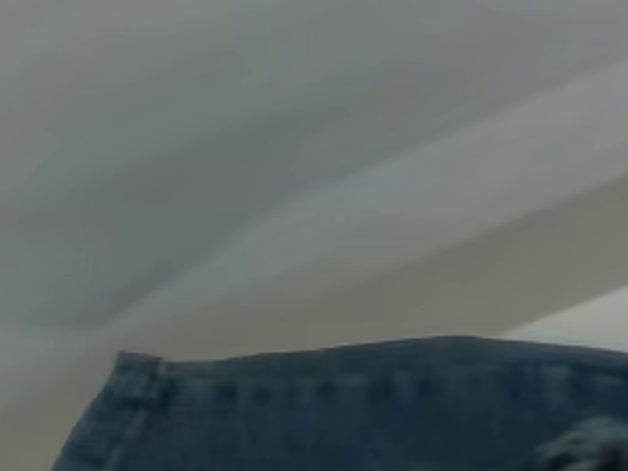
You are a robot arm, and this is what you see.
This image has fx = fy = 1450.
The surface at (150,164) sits 49.3 centimeters from the camera.
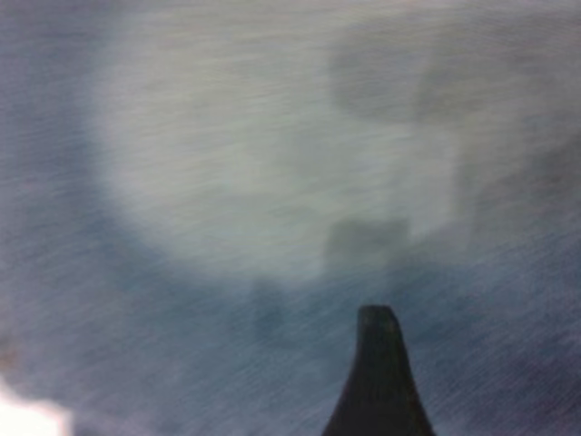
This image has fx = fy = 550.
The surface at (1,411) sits 23.8 centimeters from the camera.
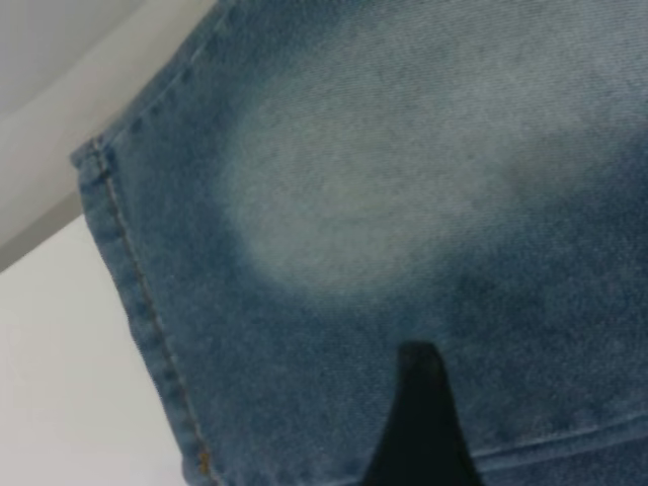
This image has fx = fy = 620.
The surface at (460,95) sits 22.1 centimeters from the camera.
